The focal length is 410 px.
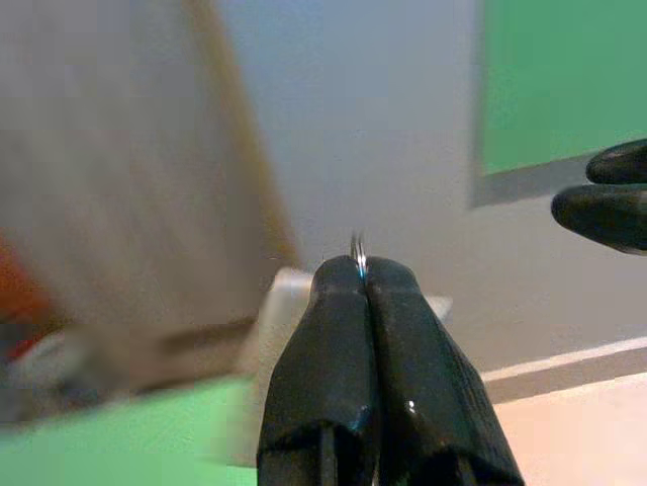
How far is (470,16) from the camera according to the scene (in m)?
0.475

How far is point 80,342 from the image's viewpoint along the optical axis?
901mm

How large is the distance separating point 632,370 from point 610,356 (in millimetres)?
82

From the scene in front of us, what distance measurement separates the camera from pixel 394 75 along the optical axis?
19.96 inches

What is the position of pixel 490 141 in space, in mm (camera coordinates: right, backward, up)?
(221, -562, 136)

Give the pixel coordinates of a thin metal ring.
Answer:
(358, 253)

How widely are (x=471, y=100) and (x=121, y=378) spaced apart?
0.896 m

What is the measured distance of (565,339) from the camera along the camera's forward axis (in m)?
0.831

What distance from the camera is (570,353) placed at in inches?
33.69

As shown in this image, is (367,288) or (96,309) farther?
(96,309)

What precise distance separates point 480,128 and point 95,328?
0.807 meters

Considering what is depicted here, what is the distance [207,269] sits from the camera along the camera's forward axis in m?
0.803

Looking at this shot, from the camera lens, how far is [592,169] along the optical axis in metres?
0.190

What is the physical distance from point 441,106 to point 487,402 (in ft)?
1.725

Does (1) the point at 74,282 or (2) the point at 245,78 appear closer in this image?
(2) the point at 245,78

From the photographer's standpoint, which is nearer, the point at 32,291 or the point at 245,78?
the point at 245,78

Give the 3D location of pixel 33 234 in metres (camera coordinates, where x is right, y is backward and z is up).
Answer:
(-0.540, -0.756, 0.013)

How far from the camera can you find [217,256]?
79.2 centimetres
